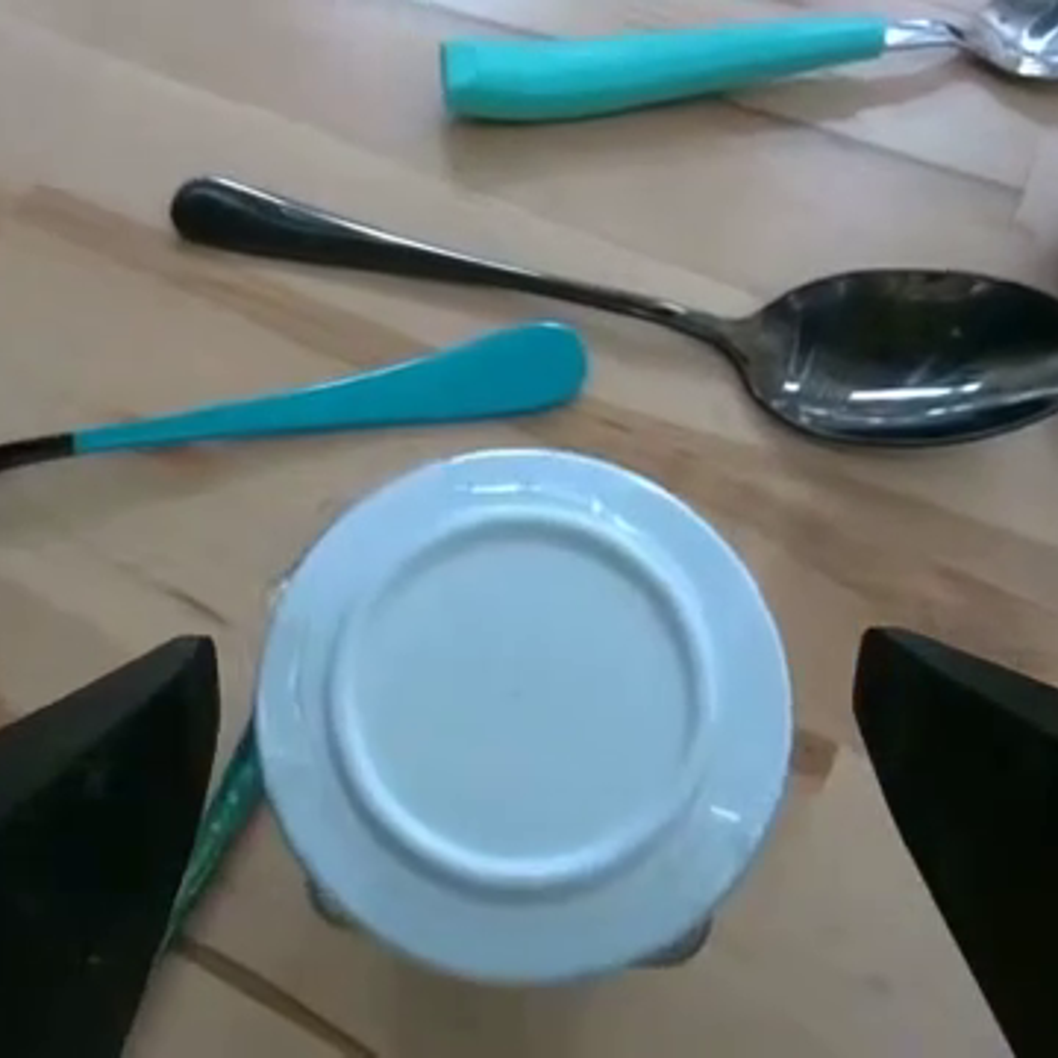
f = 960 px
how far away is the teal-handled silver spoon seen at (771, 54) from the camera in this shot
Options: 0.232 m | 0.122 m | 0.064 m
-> 0.232 m
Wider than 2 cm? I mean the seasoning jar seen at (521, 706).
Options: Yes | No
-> Yes
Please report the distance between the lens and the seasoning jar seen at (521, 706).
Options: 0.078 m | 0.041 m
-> 0.078 m
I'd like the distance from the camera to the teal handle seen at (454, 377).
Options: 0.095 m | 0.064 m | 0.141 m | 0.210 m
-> 0.210 m
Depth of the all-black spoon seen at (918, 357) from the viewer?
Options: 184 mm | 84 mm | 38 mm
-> 184 mm
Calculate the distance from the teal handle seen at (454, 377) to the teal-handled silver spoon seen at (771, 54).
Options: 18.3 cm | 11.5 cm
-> 11.5 cm
